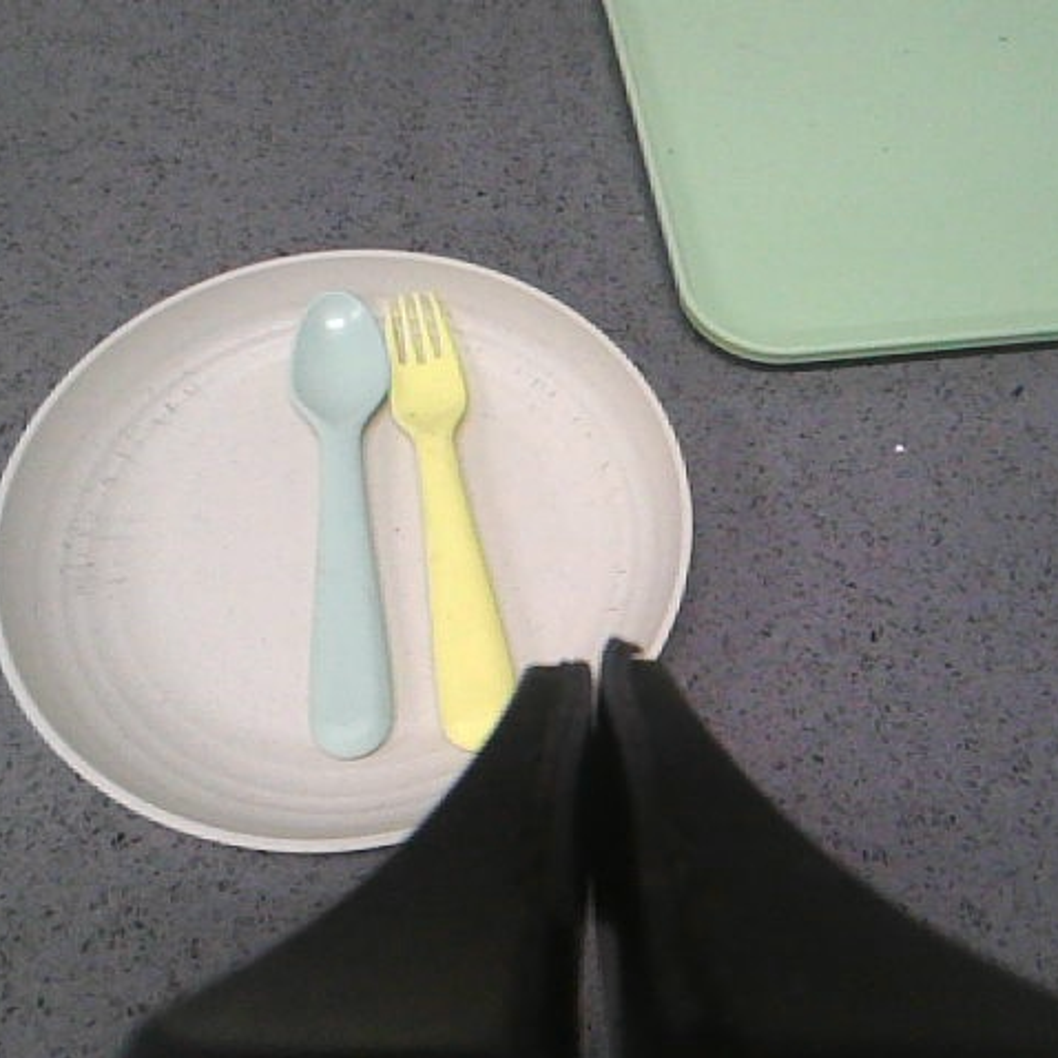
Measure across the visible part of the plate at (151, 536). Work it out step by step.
Physical span: about 19.9 cm
Edge pixels: (48, 741), (599, 332)
Apparent span = sqrt((599 - 48)^2 + (741 - 332)^2) = 686 px
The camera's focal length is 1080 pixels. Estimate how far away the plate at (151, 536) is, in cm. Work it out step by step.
Depth = focal length * physical span / apparent span = 1080 * 19.9 / 686 = 31.3 cm
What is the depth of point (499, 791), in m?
0.089
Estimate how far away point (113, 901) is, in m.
0.282
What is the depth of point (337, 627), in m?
0.318
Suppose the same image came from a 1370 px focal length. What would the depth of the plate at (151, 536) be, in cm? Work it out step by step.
Depth = focal length * physical span / apparent span = 1370 * 19.9 / 686 = 39.7 cm
